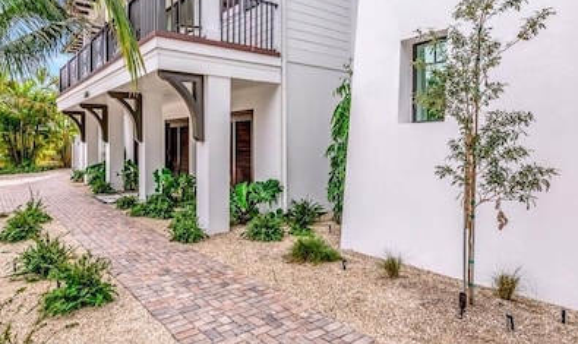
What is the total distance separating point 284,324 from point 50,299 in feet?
8.25

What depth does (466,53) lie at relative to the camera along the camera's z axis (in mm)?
4292

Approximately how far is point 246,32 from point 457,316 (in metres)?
7.01

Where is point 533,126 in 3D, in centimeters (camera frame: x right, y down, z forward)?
(277, -54, 470)

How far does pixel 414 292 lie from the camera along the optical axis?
5.01 m

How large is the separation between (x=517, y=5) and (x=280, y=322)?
159 inches

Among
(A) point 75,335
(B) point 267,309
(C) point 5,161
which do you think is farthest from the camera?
(C) point 5,161

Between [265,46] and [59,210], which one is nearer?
[265,46]

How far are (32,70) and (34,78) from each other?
0.42m

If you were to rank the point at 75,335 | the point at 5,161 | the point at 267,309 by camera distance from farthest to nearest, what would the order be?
the point at 5,161 → the point at 267,309 → the point at 75,335

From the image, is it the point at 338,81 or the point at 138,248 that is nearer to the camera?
the point at 138,248

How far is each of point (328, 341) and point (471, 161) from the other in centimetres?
236

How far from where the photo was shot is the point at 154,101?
9.74 m

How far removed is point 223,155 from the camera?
730 centimetres

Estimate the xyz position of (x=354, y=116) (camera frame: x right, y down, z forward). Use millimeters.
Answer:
(1060, -935, 6505)

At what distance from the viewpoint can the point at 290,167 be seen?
8.64 meters

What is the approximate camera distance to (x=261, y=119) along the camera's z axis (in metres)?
8.80

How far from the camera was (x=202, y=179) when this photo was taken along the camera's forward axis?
24.2 feet

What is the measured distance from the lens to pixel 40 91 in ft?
70.4

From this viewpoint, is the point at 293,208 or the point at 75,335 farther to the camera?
the point at 293,208

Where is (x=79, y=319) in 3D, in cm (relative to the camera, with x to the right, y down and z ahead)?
(-216, 151, 397)

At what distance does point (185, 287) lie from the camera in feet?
16.2

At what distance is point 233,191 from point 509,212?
5.40 metres
